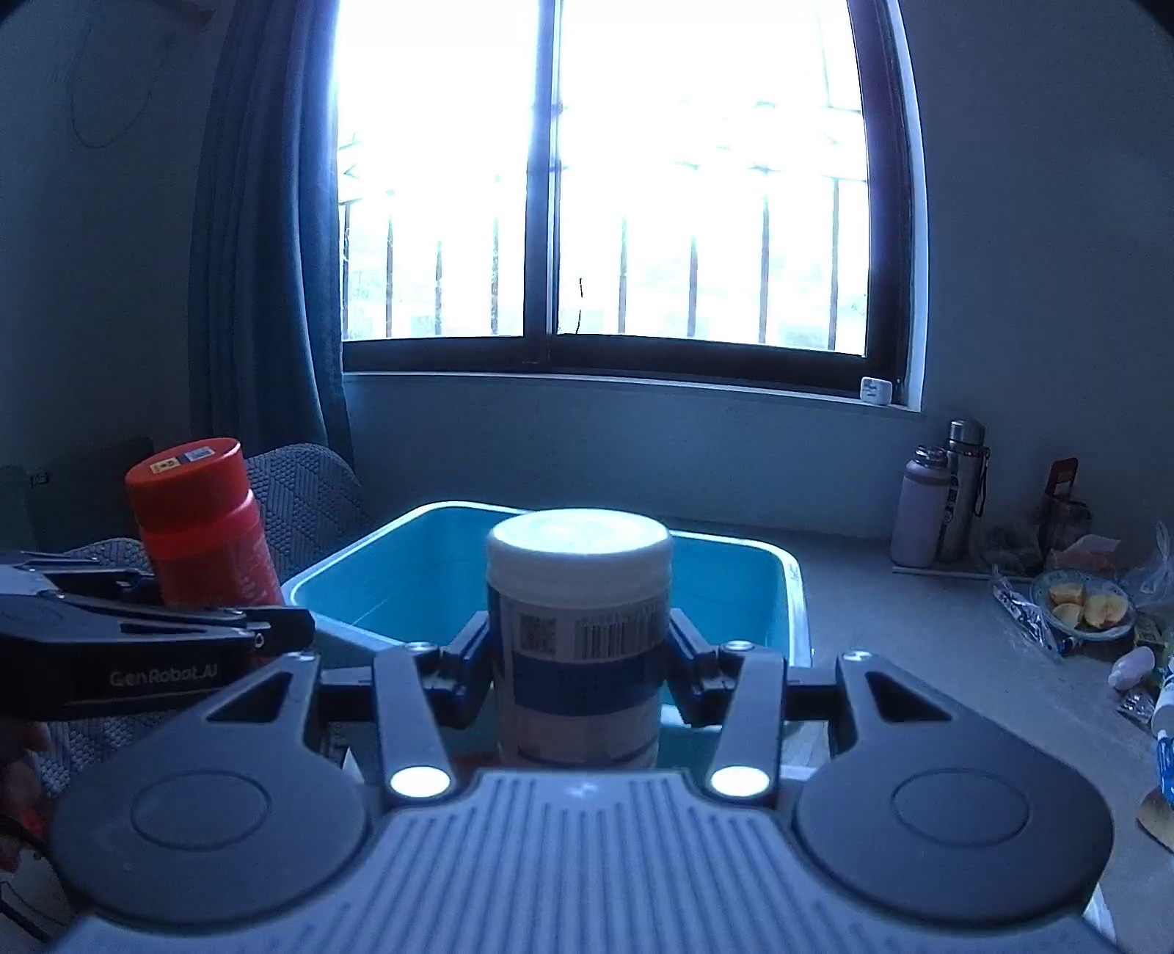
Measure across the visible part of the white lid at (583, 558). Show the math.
Physical span ≈ 3.5 cm
Opposite edges: (488, 558), (671, 558)
Apparent span = 671 − 488 = 183 px
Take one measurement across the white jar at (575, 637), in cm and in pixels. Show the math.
Physical span ≈ 3.5 cm
Opposite edges: (492, 637), (664, 639)
Apparent span = √((664 − 492)² + (639 − 637)²) = 172 px
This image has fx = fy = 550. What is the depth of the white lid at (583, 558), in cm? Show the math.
Distance = focal length × physical span ÷ apparent span = 550 × 3.5 ÷ 183 = 10.5 cm
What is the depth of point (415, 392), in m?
1.088
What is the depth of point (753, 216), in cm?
97.7
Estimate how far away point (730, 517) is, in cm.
97.3
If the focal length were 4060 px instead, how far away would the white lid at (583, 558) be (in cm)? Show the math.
Distance = focal length × physical span ÷ apparent span = 4060 × 3.5 ÷ 183 = 77.7 cm
